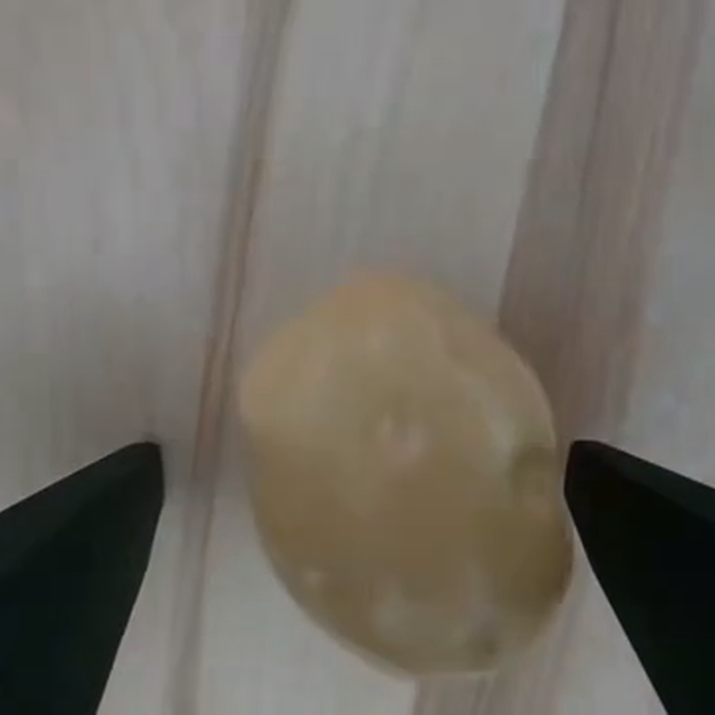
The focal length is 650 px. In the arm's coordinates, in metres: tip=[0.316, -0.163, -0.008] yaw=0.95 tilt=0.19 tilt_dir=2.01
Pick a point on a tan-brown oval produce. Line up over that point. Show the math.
Tan-brown oval produce: at (404, 467)
Where the gripper would land: (368, 475)
Offset right in the image ≈ 0.001 m
Offset up in the image ≈ 0.009 m
Image right, in the arm's axes = (cos(yaw), sin(yaw)) = (cos(0.95), sin(0.95)) = (0.582, 0.813)
Image up, in the arm's axes = (-sin(yaw), cos(yaw)) = (-0.813, 0.582)
Move = offset right × image right + offset up × image up = 0.001 × (0.582, 0.813) + 0.009 × (-0.813, 0.582) = (-0.007, 0.006) m
New position = tip + move = (0.316, -0.163) + (-0.007, 0.006) = (0.309, -0.157) m
Distance to move = √((-0.007)² + 0.006²) = 0.009 m
Already lined up (within 0.02 m)? 0.009 < 0.02, so yes
